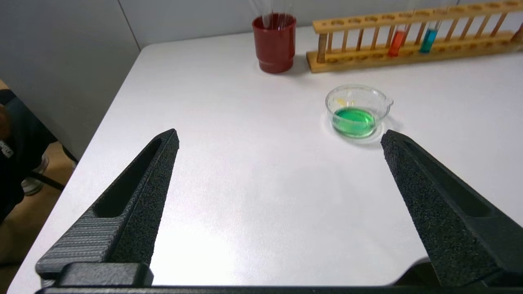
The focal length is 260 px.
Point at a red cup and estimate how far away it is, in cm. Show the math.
Pixel: (275, 37)
Opposite edges: (255, 43), (294, 43)
Span in pixels = 294 − 255 = 39 px
True span ≈ 7.3 cm
Distance = focal length × true span / span in pixels = 260 × 7.3 / 39 = 48.7 cm
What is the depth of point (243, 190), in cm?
33.8
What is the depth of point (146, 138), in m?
0.427
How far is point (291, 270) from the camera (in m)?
0.263
